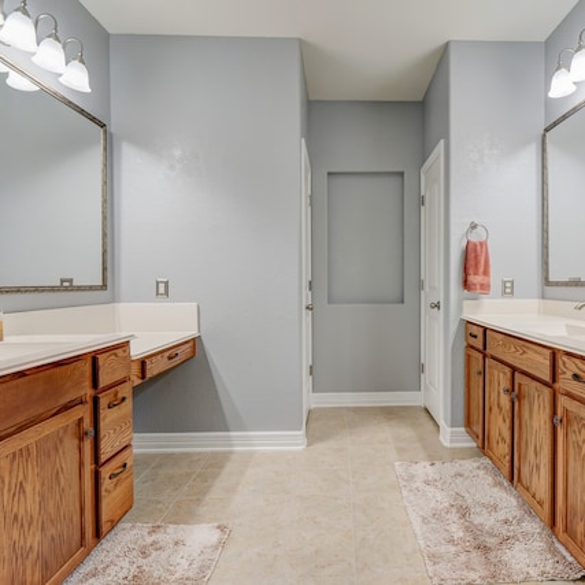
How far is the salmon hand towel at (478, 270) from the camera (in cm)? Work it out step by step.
Opposite edges: (476, 240), (476, 293)
True span ≈ 33.1 cm
Span in pixels = 293 − 240 = 53 px
Focal length ≈ 410 px
Depth = focal length × true span / span in pixels = 410 × 33.1 / 53 = 256.1 cm
